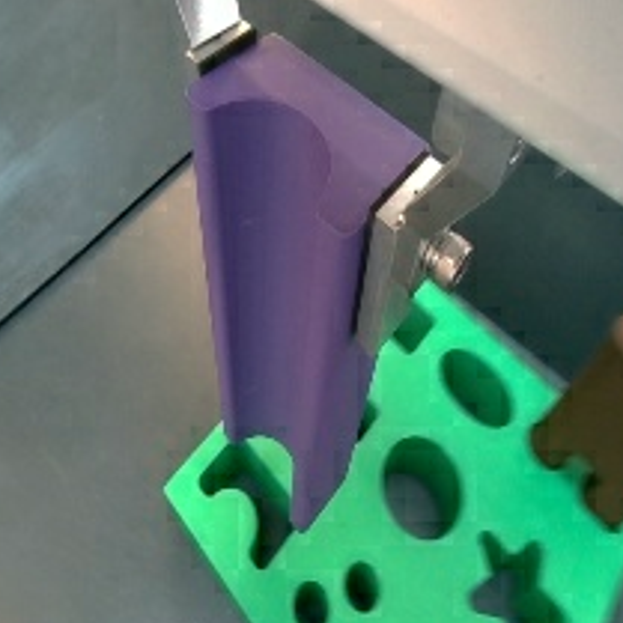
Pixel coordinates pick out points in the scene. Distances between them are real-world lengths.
point 58,454–point 412,403 distance:
27.2 centimetres
depth to point 81,332:
39.6 centimetres
point 591,323 camera range:
38.5 centimetres
point 84,263/point 412,403 farther from lens:
point 84,263
additional distance point 87,314 beyond point 58,454:
5.8 centimetres
depth of point 412,615:
27.0 centimetres
